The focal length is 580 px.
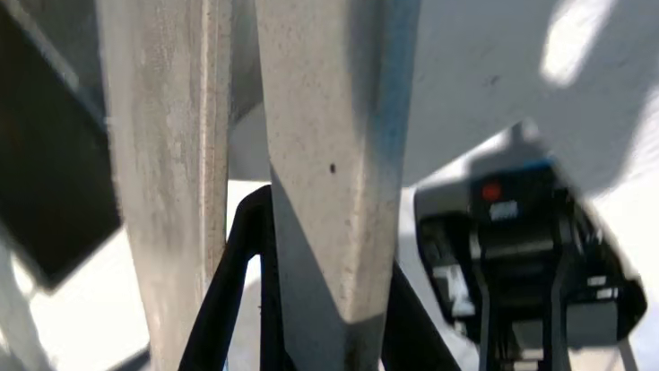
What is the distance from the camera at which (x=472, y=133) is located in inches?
14.35

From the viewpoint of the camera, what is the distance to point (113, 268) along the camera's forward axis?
0.538 meters

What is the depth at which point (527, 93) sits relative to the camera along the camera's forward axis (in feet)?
1.127

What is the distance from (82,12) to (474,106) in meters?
0.565

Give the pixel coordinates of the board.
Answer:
(335, 125)

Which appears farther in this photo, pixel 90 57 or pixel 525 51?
pixel 90 57

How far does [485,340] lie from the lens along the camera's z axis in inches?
40.00

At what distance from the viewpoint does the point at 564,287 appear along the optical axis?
1018mm

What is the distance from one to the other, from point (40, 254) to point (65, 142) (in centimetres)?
16.4

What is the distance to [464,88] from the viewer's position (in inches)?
13.95

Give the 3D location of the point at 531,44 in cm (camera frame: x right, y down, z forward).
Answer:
(10.5, -7.4, 33.2)

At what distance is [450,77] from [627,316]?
0.905 metres

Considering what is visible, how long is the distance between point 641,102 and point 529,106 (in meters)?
0.052

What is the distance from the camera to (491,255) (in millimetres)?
1107

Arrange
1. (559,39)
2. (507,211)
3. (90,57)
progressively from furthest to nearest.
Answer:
(507,211) > (90,57) > (559,39)

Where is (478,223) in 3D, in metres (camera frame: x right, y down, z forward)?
(0.263, 0.072, 1.101)

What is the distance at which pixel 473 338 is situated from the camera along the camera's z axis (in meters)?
1.162

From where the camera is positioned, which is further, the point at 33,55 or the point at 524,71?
the point at 33,55
